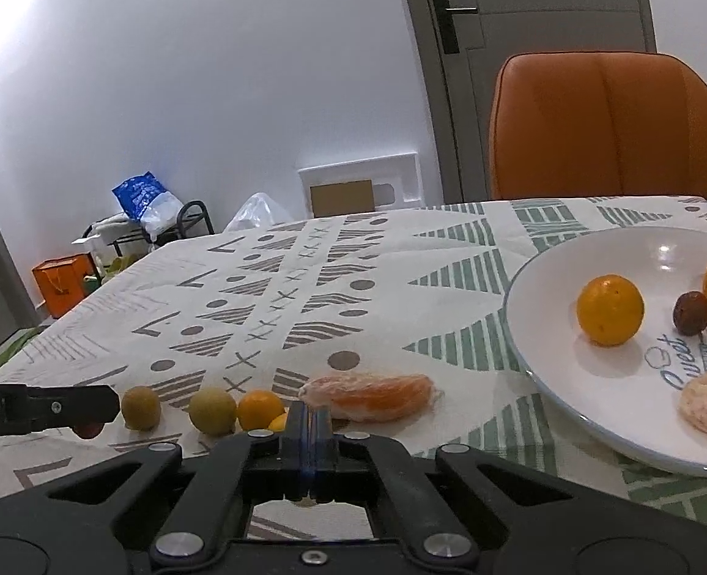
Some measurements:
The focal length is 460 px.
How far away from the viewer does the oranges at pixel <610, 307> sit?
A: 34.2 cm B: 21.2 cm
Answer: B
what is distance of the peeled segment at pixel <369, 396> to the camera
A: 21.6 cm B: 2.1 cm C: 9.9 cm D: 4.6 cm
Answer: A
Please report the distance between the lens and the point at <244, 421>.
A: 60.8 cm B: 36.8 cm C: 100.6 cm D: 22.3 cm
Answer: D
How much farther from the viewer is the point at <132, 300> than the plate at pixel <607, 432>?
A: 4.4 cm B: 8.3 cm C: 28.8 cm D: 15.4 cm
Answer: C
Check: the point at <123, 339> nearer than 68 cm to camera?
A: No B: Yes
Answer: B
